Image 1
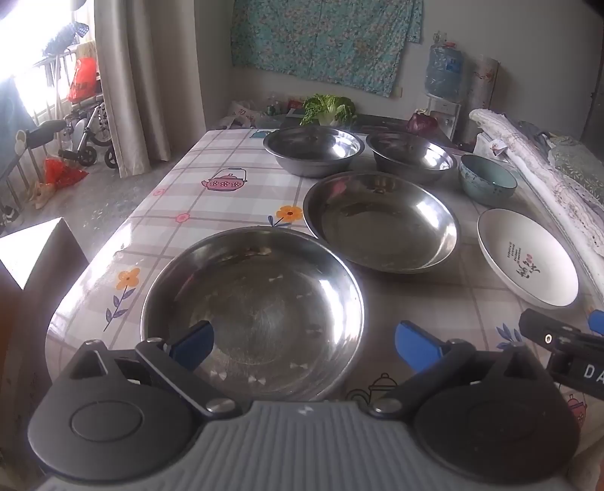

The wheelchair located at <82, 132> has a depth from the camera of 1159 mm.
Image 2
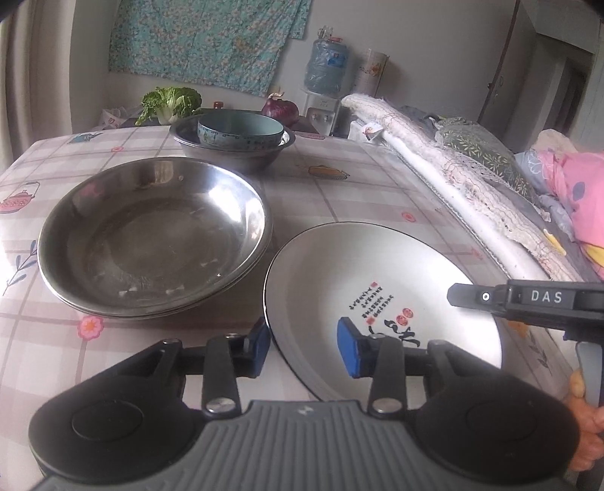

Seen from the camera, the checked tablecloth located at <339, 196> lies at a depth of 345 mm.
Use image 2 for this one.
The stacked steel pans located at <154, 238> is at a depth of 219 mm.
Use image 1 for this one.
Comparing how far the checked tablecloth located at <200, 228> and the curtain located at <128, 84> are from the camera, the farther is the curtain.
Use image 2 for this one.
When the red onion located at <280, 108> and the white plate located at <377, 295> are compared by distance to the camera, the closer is the white plate.
